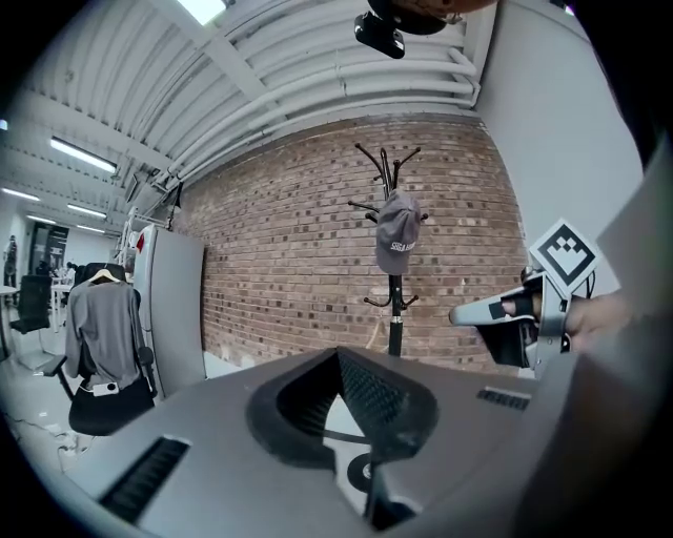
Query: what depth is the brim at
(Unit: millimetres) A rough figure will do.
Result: 550
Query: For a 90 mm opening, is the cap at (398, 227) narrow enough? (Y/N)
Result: N
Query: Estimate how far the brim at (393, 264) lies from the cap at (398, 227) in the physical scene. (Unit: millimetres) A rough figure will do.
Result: 144
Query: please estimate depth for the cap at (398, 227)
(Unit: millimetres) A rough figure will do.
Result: 457
